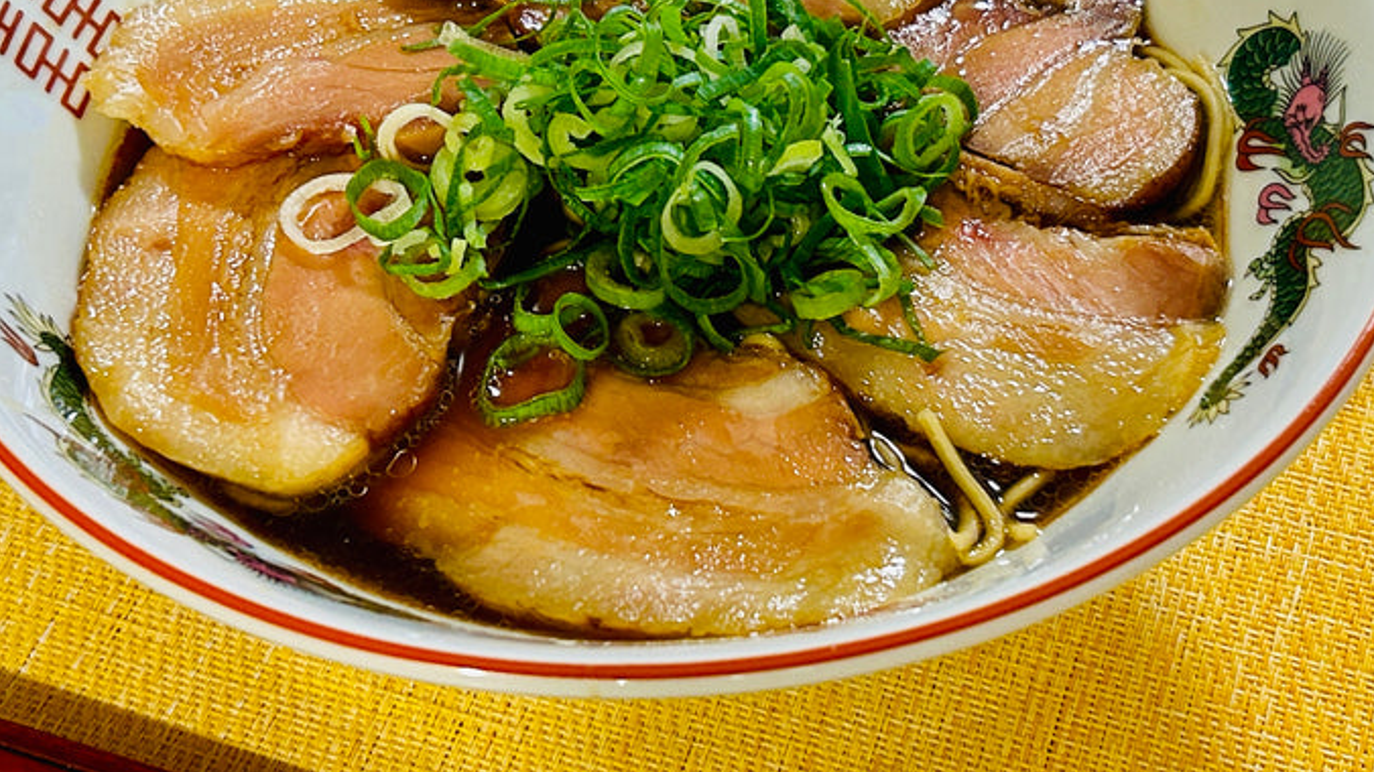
Q: Determine whether the surface at (202, 31) is positioned farther from the camera than the surface at (407, 484).
A: Yes
B: No
A: A: Yes
Q: Does the sliced chashu pork located at (667, 508) lie beyond 13 centimeters of the camera?
A: No
B: Yes
A: B: Yes
Q: is the surface at (606, 45) closer than 50 centimeters to the camera
A: No
B: Yes
A: B: Yes
Q: Along the viewing direction, how far away is the surface at (1135, 248)?
A: 43.8 centimeters
B: 28.2 centimeters
A: B: 28.2 centimeters
